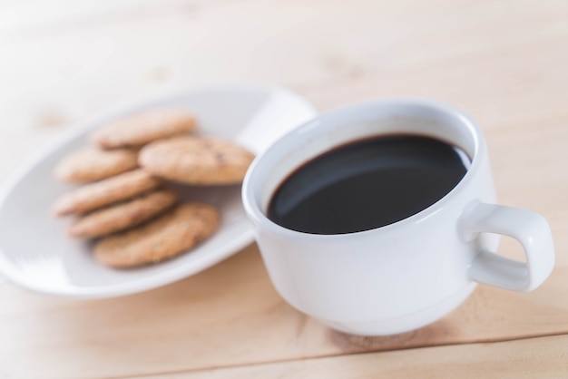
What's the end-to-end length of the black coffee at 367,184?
7.3 cm
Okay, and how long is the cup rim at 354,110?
8.5 cm
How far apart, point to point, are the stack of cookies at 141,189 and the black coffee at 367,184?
12.3 cm
